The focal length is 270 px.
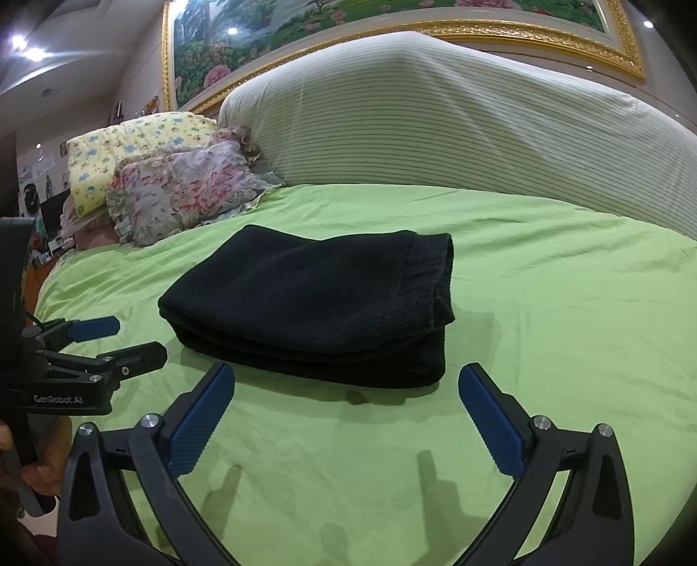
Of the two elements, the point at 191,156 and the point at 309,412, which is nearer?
the point at 309,412

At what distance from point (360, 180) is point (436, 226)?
9.59 inches

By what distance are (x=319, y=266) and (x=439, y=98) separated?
1.318 ft

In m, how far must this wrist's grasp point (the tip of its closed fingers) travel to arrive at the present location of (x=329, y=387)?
0.065

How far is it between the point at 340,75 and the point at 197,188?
41.7 cm

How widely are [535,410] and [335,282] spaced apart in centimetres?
16.8

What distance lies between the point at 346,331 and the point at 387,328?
26 mm

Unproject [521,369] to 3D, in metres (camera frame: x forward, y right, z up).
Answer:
(0.160, 0.127, -0.058)

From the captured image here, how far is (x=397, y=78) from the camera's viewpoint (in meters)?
0.375

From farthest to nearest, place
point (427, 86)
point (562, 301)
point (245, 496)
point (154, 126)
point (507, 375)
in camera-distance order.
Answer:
point (154, 126)
point (427, 86)
point (562, 301)
point (507, 375)
point (245, 496)

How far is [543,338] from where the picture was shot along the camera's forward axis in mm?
176

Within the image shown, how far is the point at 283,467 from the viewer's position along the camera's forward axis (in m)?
0.134

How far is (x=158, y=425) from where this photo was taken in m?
0.062

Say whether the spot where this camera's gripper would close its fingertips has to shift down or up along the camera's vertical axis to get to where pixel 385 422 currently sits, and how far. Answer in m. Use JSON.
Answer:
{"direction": "down", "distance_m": 0.048}

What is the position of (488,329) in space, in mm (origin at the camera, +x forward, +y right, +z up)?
(201, 120, -33)

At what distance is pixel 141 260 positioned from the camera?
1.416ft

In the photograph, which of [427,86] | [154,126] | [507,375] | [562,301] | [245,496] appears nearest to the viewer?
[245,496]

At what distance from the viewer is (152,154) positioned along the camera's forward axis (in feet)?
1.590

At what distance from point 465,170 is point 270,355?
0.441 m

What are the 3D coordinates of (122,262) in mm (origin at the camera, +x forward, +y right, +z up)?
(418, -474, 59)

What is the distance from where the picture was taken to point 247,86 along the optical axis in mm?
555

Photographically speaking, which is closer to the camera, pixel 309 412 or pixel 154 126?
pixel 309 412

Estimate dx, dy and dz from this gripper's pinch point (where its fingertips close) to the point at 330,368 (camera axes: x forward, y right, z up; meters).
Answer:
(0.050, -0.012, -0.018)

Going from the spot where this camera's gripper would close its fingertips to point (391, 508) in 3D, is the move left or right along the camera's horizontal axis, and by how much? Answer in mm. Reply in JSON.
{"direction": "right", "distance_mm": 23}

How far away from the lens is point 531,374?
0.153 m

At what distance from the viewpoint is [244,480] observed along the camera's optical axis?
0.407ft

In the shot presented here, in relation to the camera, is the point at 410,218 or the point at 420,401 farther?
the point at 410,218
